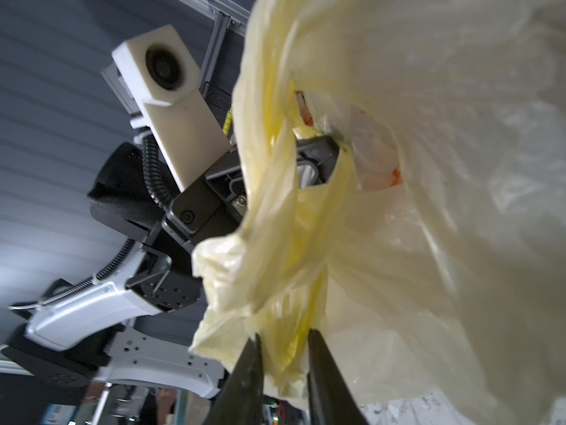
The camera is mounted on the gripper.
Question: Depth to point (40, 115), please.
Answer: Approximately 60.2 cm.

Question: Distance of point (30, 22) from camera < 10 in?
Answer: No.

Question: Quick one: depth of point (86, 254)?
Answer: Approximately 66.8 cm.

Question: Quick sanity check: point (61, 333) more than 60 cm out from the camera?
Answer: No.

